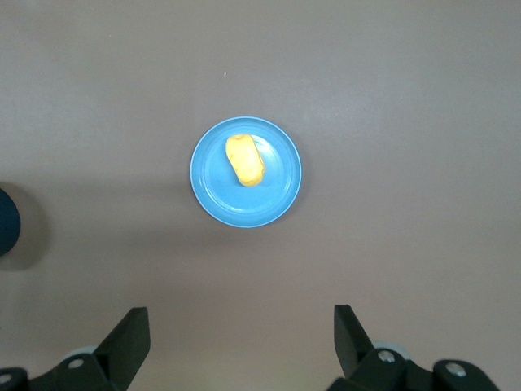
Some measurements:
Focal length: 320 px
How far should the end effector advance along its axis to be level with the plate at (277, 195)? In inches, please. 16.4 inches
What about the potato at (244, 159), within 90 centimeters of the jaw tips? Yep
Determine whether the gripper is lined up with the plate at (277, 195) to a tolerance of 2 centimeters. Nope
